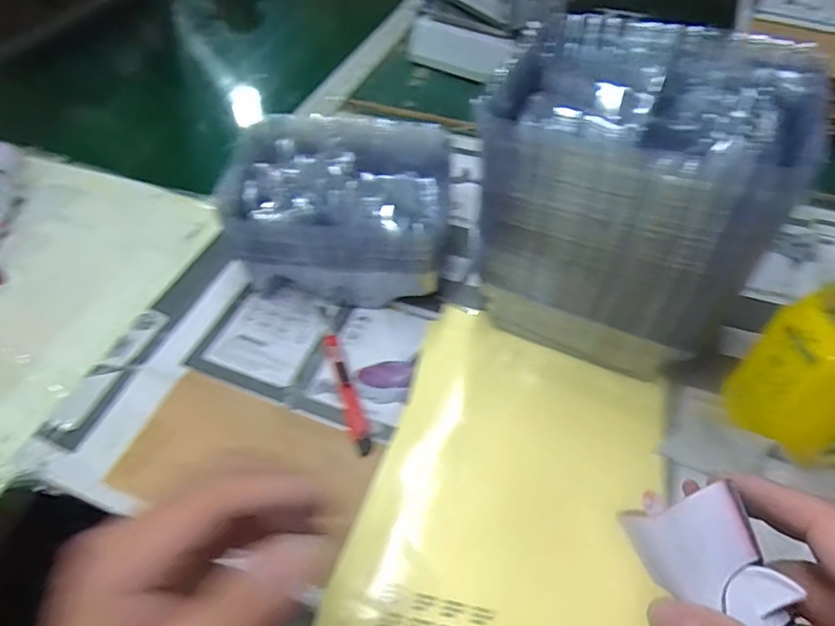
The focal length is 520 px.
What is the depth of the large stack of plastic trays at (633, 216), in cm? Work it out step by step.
Endpoints: (640, 16), (640, 378)
True span ≈ 30.1 cm
Span in pixels = 378 − 16 = 362 px
Distance from the camera = focal length × true span / span in pixels = 520 × 30.1 / 362 = 43.2 cm
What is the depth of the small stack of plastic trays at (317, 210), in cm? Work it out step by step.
Endpoints: (216, 201), (450, 201)
True span ≈ 24.1 cm
Span in pixels = 450 − 216 = 234 px
Distance from the camera = focal length × true span / span in pixels = 520 × 24.1 / 234 = 53.6 cm
